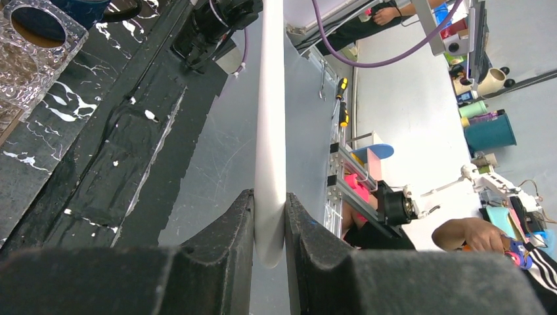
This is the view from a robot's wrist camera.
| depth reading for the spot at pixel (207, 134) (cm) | 48.8 |
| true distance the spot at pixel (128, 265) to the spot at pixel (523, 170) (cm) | 266.2 |
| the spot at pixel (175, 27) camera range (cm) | 49.3 |
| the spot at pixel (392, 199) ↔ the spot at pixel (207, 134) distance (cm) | 64.4 |
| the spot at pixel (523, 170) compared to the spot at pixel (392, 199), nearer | spot at pixel (392, 199) |
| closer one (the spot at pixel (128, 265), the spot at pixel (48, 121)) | spot at pixel (128, 265) |
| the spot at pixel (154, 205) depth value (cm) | 38.6 |
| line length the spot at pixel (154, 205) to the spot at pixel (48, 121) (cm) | 15.6 |
